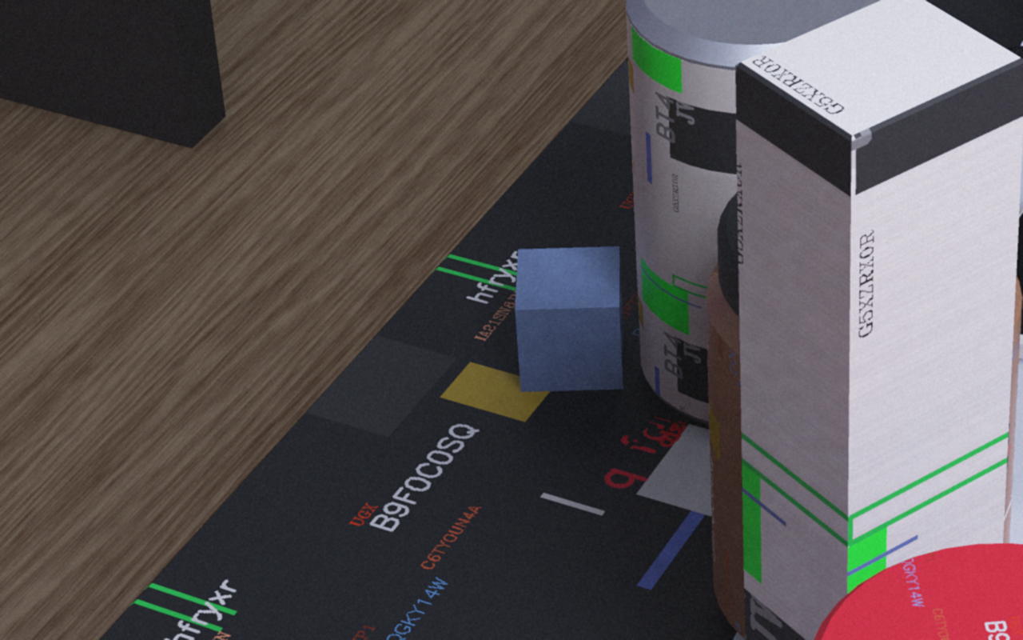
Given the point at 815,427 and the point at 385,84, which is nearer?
the point at 815,427

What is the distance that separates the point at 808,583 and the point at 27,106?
197.3 centimetres

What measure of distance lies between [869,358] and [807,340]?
14mm

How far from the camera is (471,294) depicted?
88.9 cm

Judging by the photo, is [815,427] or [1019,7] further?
[1019,7]

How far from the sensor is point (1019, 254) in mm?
875

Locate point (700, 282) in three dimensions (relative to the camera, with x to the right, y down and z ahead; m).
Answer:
(0.049, -0.010, 0.801)

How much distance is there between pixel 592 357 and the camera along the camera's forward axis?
2.767 ft

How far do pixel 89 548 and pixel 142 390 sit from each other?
0.569 ft

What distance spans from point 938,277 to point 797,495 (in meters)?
0.062

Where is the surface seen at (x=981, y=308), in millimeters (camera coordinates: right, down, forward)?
(95, -2, 627)

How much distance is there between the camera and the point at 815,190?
596 mm

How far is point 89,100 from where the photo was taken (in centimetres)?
251.9

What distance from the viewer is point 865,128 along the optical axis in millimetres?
581

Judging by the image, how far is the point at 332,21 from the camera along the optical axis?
264.4cm

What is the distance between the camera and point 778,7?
771 millimetres
